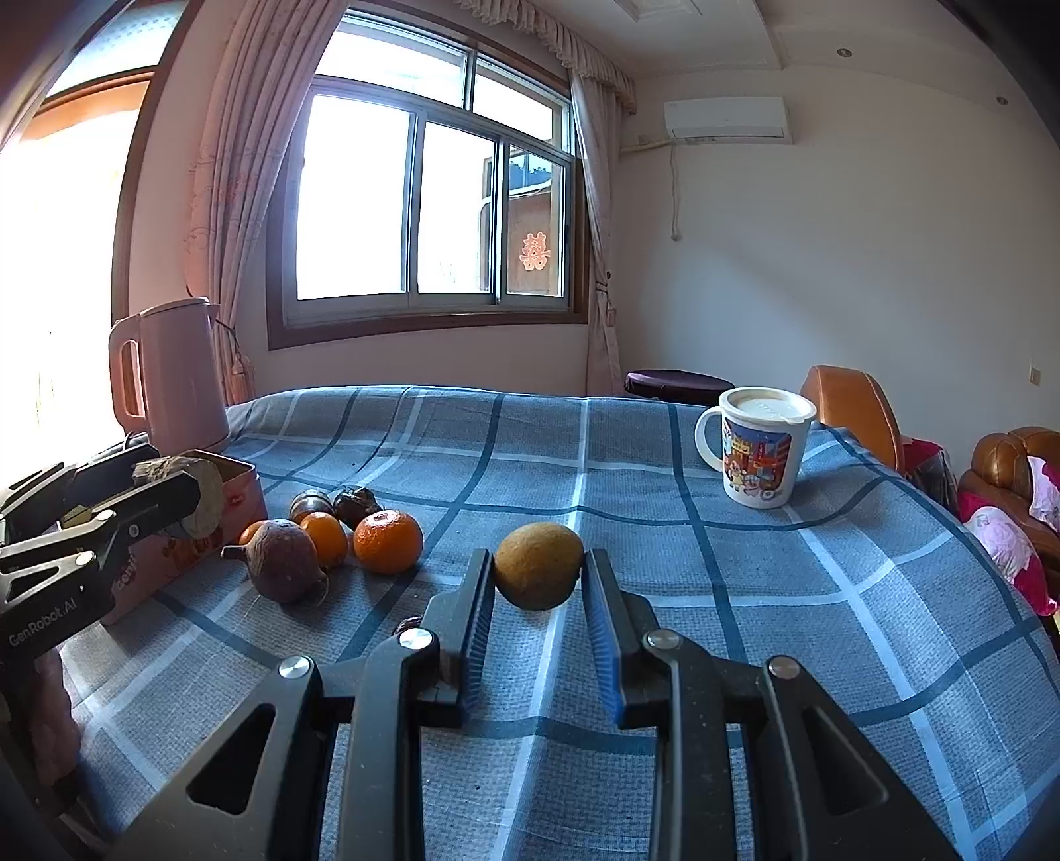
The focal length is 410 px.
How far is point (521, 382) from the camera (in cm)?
208.3
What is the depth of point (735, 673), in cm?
6.5
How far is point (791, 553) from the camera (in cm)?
27.2
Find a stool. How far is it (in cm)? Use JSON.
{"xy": [675, 387], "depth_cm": 192.7}
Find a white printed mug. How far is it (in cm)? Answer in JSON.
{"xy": [763, 422], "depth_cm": 30.8}
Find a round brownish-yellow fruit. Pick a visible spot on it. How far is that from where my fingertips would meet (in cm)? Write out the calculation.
Where the fingertips would meet: at (537, 568), depth ≈ 12.9 cm
Round brownish-yellow fruit: at (538, 557), depth ≈ 11.0 cm
Forward = object depth − fingertip depth = 11.0 − 12.9 = -1.9 cm
Right of the fingertips ≈ 0.0 cm
Down from the fingertips ≈ -0.9 cm
Total distance = √(forward² + right² + down²) = √((-1.9)² + 0.0² + (-0.9)²) = 2.1 cm
